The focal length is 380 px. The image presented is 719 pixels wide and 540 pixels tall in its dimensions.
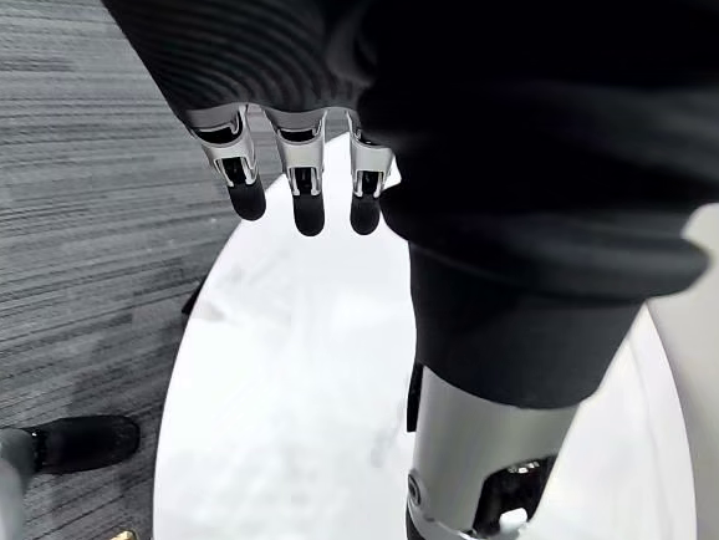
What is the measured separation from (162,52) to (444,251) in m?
0.066

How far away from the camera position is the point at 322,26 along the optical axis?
0.063 meters

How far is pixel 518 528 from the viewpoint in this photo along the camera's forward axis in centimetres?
8.9

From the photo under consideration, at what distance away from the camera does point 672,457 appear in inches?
20.35

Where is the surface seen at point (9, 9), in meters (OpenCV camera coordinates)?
(-0.617, -0.459, 0.694)

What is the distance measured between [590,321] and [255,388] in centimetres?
24.6

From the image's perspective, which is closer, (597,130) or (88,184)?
(597,130)

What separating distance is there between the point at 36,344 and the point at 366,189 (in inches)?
25.11

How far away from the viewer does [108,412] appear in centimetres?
58.4

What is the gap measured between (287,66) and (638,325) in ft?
2.247

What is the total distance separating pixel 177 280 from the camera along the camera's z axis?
680mm

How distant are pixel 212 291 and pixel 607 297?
0.856 ft

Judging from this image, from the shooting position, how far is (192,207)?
0.727m

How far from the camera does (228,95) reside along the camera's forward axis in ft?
0.284

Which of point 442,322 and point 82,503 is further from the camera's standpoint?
point 82,503

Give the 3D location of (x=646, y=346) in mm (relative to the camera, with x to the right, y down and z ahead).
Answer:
(450, 120, 562)

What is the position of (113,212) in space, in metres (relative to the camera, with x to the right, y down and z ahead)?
(-0.417, -0.098, 0.670)

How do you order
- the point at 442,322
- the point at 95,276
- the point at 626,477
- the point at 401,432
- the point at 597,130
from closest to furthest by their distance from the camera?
1. the point at 597,130
2. the point at 442,322
3. the point at 401,432
4. the point at 626,477
5. the point at 95,276

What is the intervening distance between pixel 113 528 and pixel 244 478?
46.8 cm

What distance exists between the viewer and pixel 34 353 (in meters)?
0.567

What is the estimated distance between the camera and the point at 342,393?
0.301 m

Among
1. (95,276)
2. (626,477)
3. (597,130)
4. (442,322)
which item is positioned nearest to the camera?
(597,130)
